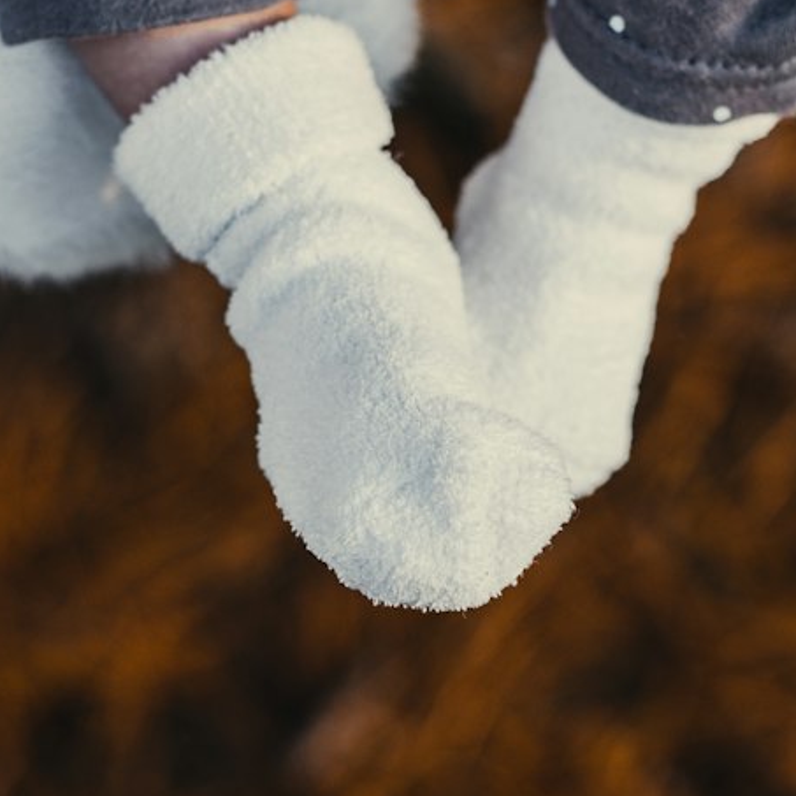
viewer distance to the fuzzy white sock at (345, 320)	47 cm
